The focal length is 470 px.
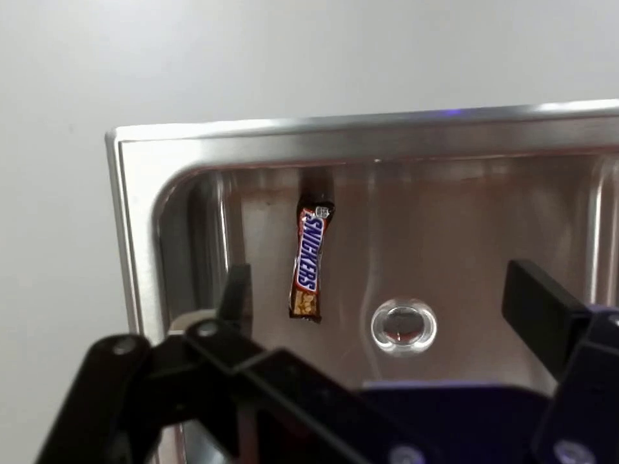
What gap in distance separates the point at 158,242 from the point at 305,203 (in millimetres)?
156

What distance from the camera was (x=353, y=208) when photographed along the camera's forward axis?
0.477m

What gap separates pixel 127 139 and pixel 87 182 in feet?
0.482

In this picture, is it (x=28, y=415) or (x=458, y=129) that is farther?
(x=28, y=415)

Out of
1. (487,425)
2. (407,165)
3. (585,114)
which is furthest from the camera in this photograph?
(407,165)

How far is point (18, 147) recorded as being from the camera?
18.50 inches

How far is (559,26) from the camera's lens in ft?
1.399

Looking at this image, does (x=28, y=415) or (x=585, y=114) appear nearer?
(x=585, y=114)

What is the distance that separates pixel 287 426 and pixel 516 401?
0.046 meters

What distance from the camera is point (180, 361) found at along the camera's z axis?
4.42 inches

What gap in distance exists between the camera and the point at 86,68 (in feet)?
1.488

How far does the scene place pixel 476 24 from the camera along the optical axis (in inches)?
16.88

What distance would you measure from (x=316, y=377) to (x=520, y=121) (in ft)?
0.995

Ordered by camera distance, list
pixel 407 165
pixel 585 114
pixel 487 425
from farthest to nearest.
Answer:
pixel 407 165 → pixel 585 114 → pixel 487 425

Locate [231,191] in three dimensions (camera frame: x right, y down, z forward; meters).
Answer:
(-0.079, -0.041, 0.474)

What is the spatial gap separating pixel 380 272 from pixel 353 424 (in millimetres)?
416

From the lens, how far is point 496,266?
0.478 metres

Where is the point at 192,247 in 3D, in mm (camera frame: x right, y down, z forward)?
(-110, 15, 441)

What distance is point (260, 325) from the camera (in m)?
0.500

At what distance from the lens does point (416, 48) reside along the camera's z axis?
434 mm

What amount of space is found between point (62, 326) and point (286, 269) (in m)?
0.260

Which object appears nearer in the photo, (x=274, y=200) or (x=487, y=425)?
(x=487, y=425)

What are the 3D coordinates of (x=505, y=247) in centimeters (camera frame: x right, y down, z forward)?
(19.2, 1.6, 47.4)
